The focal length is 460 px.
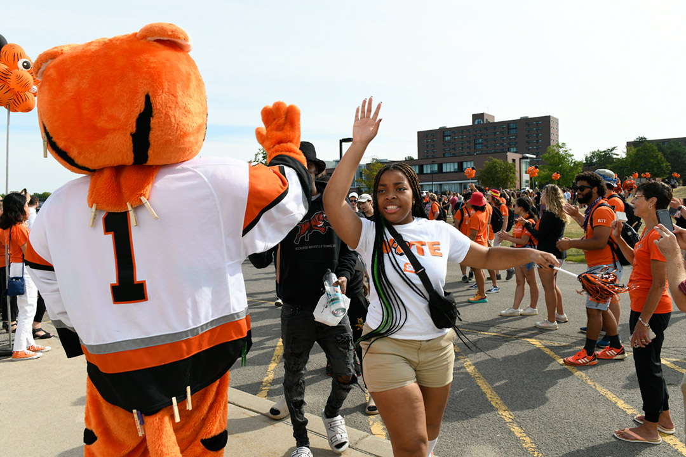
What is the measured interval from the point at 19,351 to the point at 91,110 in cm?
520

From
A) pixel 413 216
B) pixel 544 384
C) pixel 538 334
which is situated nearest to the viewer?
pixel 413 216

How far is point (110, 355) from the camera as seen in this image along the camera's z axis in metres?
1.78

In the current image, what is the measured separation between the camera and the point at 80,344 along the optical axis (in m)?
2.11

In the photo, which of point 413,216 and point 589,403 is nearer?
point 413,216

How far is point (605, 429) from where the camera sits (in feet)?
12.4

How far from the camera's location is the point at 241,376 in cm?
520

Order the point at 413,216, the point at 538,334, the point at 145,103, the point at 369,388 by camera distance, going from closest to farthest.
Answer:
the point at 145,103 < the point at 369,388 < the point at 413,216 < the point at 538,334

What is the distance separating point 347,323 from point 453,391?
177 centimetres

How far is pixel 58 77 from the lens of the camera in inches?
68.4

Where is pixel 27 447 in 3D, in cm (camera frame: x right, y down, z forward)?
(-234, 163, 344)

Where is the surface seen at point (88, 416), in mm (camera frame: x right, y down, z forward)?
(-1053, 777, 1922)

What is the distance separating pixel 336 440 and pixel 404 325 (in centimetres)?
131

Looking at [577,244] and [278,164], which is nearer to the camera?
[278,164]

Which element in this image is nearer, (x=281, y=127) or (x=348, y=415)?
(x=281, y=127)

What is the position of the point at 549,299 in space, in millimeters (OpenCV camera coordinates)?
(2858, 979, 6418)

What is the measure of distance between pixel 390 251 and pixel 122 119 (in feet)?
5.05

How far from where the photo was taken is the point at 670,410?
4137 millimetres

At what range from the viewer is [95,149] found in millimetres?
1714

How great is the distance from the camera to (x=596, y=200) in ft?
18.2

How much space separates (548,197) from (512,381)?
2.84 meters

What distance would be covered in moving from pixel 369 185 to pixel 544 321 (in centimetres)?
4883

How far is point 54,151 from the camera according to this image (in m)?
1.79
